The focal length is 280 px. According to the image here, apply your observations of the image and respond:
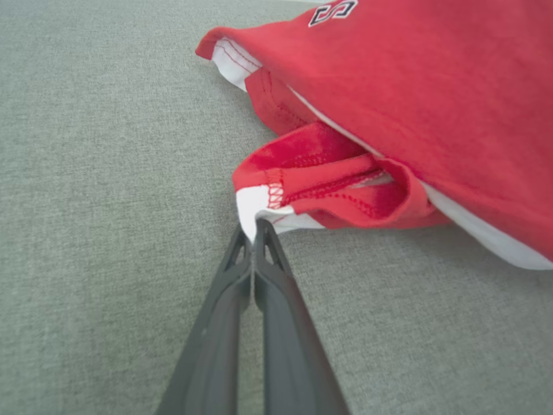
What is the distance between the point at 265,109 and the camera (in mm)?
143

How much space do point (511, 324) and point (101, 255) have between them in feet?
0.590

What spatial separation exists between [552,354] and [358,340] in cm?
10.0

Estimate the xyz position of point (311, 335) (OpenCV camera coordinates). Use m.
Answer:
(0.007, 0.027, 0.061)

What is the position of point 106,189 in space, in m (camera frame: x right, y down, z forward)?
(-0.074, -0.008, 0.115)

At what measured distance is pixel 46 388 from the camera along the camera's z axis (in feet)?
0.266

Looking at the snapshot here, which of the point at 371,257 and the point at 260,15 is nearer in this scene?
the point at 371,257

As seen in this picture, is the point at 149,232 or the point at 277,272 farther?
the point at 149,232

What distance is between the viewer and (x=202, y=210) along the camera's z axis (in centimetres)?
12.0

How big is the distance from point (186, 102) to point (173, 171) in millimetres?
48

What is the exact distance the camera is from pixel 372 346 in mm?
113

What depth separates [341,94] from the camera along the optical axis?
0.366 feet

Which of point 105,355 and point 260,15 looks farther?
point 260,15

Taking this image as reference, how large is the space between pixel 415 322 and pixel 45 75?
226 mm

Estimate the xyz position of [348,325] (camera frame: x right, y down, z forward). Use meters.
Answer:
(0.027, 0.046, 0.114)

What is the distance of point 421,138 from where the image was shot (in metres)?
0.109

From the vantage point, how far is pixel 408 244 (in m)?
0.137

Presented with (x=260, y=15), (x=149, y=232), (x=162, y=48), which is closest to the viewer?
(x=149, y=232)

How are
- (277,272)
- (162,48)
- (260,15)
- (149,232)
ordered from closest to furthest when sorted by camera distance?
1. (277,272)
2. (149,232)
3. (162,48)
4. (260,15)

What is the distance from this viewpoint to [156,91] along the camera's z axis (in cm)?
15.1

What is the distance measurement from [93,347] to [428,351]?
0.414 feet

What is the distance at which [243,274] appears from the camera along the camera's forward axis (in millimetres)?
74

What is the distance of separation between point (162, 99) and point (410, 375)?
0.569ft
